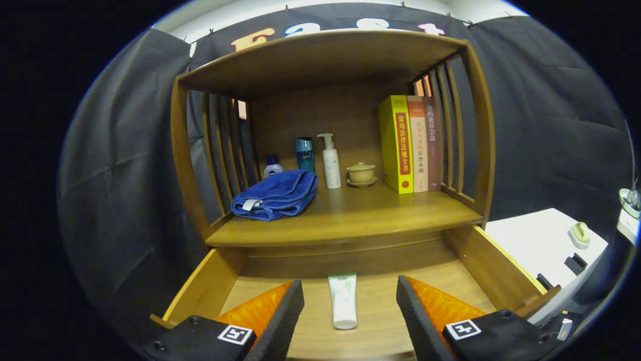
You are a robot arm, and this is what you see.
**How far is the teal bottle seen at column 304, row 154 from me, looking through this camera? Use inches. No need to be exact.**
23

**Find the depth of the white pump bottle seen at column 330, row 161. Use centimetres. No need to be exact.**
60

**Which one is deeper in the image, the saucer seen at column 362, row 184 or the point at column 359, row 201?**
saucer seen at column 362, row 184

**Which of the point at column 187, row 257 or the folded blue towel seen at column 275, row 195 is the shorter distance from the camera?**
folded blue towel seen at column 275, row 195

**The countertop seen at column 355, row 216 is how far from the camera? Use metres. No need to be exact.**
0.39

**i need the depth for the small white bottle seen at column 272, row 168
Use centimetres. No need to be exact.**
62

